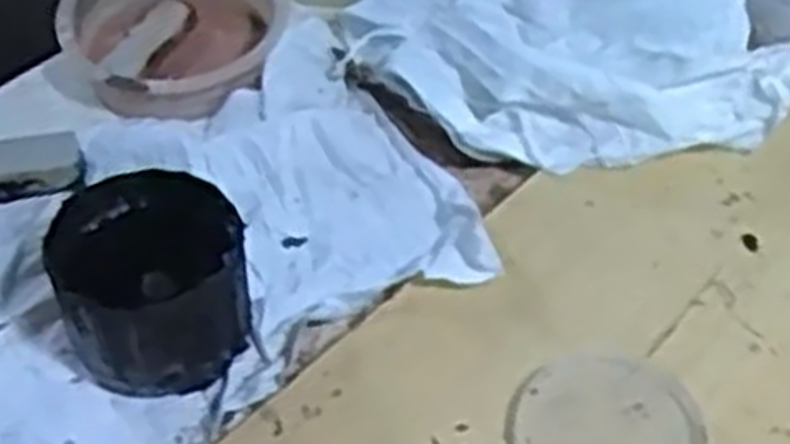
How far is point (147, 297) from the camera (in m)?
0.551
